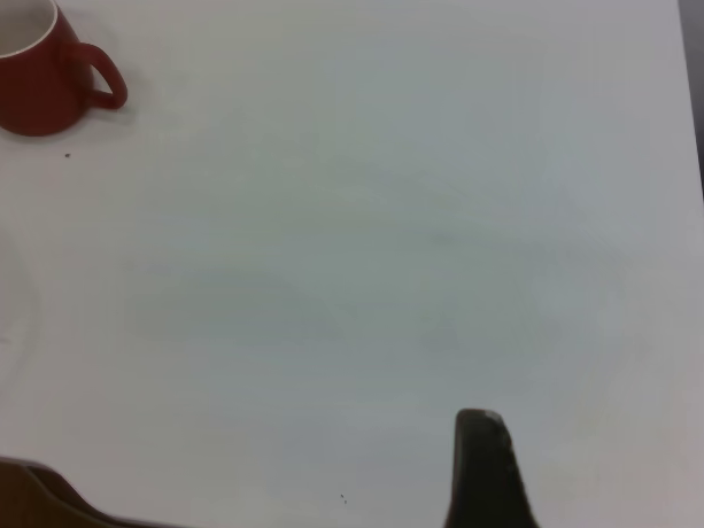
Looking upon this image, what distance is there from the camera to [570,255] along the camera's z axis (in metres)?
0.538

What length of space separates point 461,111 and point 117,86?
28.3cm

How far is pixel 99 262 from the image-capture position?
0.527 metres

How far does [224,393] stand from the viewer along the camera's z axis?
0.482 m

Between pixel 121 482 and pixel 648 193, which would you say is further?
pixel 648 193

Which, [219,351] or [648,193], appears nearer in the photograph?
[219,351]

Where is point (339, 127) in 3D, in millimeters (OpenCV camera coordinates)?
(-11, -115, 591)

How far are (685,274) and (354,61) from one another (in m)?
0.326

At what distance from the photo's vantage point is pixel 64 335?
49.9cm

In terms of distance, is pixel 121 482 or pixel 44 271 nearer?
pixel 121 482

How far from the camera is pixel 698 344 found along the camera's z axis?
0.506m

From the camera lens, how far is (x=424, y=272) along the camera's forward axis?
20.83 inches

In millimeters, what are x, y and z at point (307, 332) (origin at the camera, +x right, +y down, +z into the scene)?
(-32, 50, 504)

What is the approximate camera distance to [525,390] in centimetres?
48.8

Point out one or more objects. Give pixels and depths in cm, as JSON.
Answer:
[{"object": "red cup", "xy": [36, 84], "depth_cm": 53.0}]

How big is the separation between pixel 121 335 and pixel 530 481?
29.8 cm

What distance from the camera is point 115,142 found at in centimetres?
57.9

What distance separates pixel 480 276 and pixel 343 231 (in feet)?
0.362
